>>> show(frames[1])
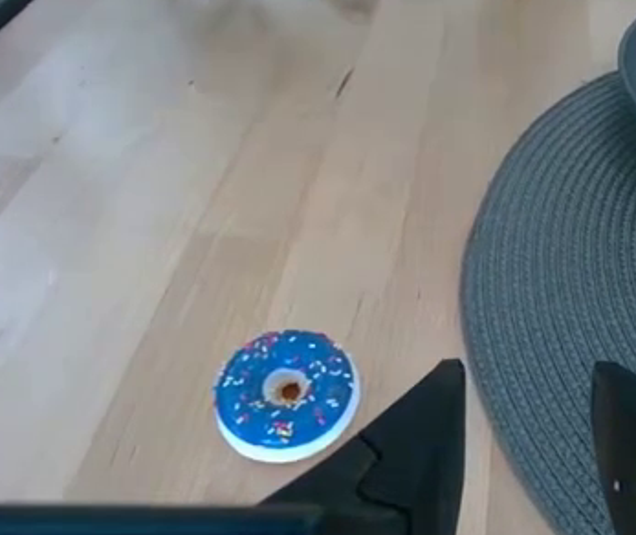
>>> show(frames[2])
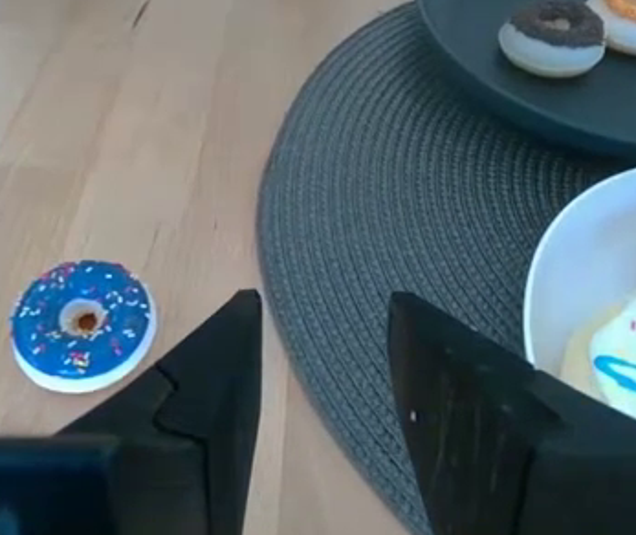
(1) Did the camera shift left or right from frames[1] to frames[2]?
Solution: right
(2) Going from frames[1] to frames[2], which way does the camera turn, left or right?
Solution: right
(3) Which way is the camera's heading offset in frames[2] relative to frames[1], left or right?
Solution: right
